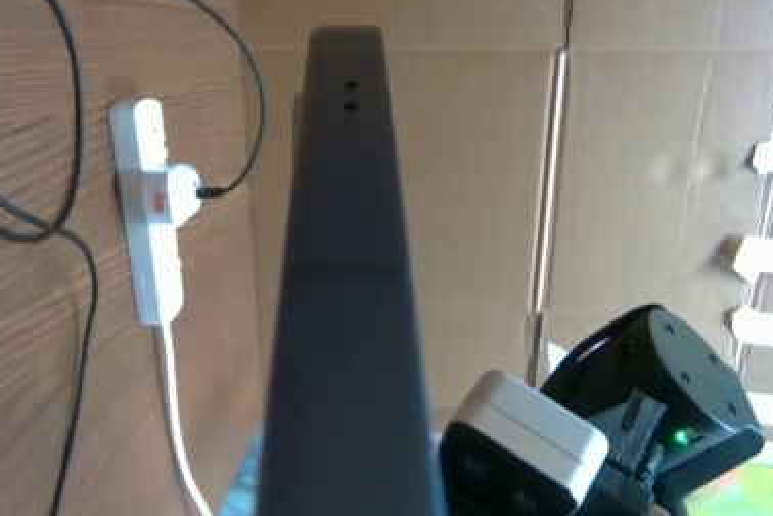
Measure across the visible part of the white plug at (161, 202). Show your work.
Physical span ≈ 20.2 cm
Endpoints: (147, 100), (177, 315)
Span in pixels = √((177 − 147)² + (315 − 100)²) = 217 px
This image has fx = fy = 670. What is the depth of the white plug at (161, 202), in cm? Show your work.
Depth = focal length × physical span / span in pixels = 670 × 20.2 / 217 = 62.4 cm
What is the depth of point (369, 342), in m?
0.086
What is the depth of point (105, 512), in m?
0.572
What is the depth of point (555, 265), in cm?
97.9
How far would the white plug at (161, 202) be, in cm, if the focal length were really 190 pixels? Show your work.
Depth = focal length × physical span / span in pixels = 190 × 20.2 / 217 = 17.7 cm
